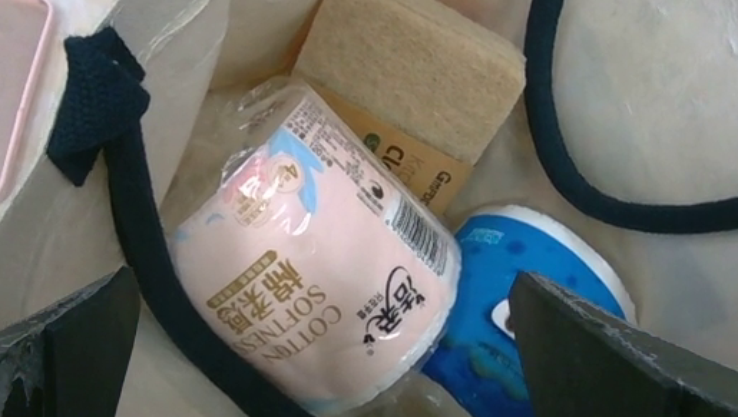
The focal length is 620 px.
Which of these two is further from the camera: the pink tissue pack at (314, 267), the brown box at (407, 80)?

the brown box

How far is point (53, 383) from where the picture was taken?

10.1 centimeters

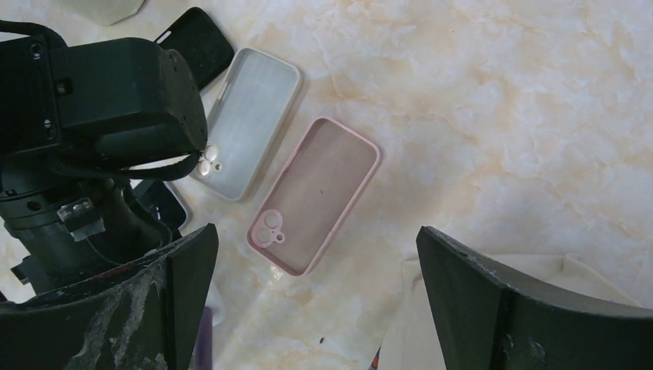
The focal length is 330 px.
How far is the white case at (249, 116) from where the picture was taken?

34.8 centimeters

